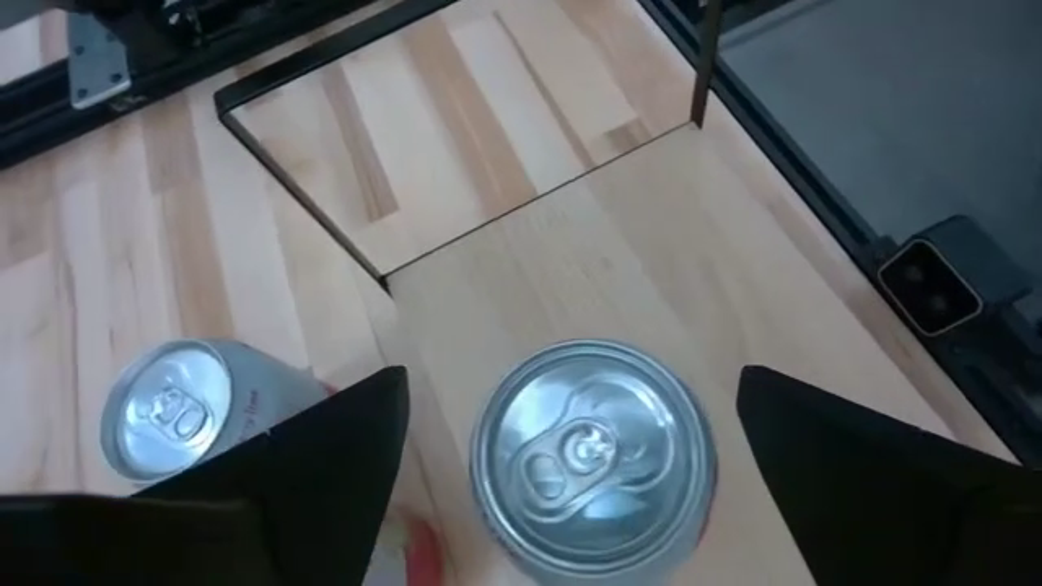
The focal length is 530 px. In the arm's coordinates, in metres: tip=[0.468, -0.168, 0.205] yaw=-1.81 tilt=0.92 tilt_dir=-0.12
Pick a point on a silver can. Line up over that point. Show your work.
Silver can: at (591, 441)
Spot straight below the gripper: (585, 431)
Error right in the picture ~ 0.001 m
Error up in the picture ~ -0.003 m
Picture right, in the arm's axes = (cos(yaw), sin(yaw)) = (cos(-1.81), sin(-1.81)) = (-0.237, -0.972)
Picture up, in the arm's axes = (-sin(yaw), cos(yaw)) = (0.972, -0.237)
Move = error right * picture right + error up * picture up = 0.001 * (-0.237, -0.972) + (-0.003) * (0.972, -0.237) = (-0.003, 0.000) m
Target = tip + move = (0.468, -0.168) + (-0.003, 0.000) = (0.465, -0.168) m
Length of the move = sqrt((-0.003)**2 + 0.000**2) = 0.003 m
Lined up before moving (within 0.02 m)? 0.003 < 0.02, so yes
